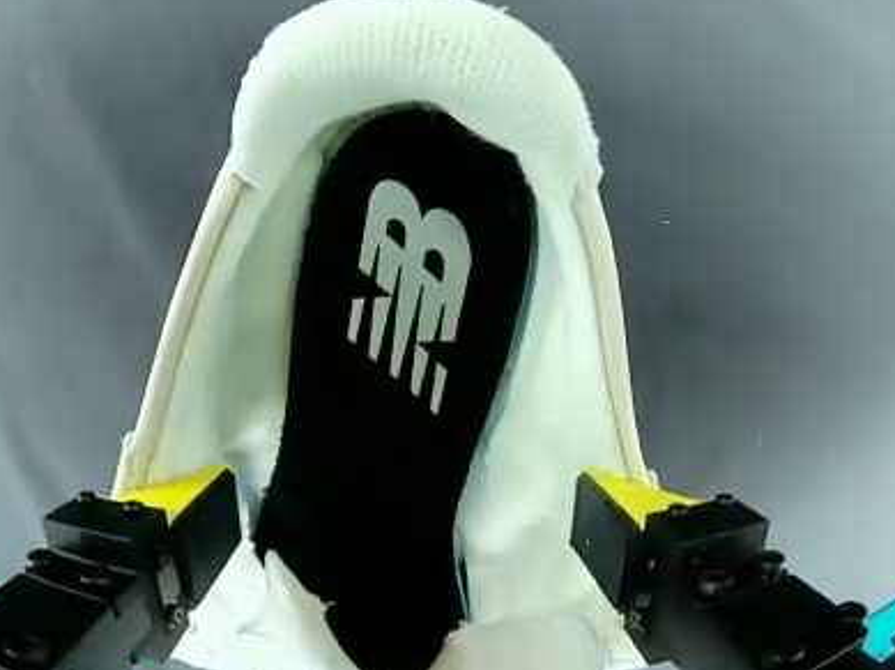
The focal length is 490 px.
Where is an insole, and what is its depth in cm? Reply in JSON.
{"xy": [419, 235], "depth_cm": 12.2}
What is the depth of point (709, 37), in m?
0.15
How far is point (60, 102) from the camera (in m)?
0.15
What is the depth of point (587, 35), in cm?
15.3
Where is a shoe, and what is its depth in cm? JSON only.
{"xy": [394, 344], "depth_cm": 12.7}
